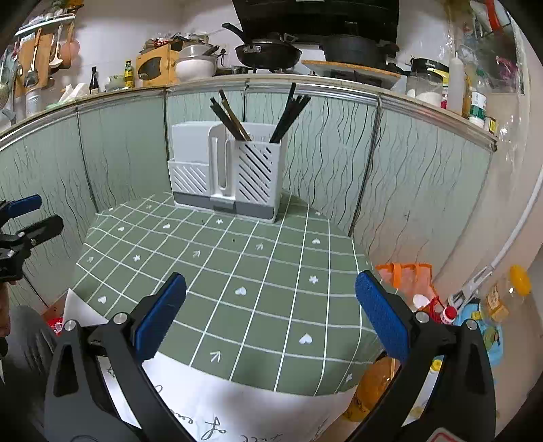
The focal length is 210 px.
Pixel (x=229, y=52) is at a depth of 1085 mm.
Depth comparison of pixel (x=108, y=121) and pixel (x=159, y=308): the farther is pixel (x=108, y=121).
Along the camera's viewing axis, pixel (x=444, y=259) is 578 mm out.
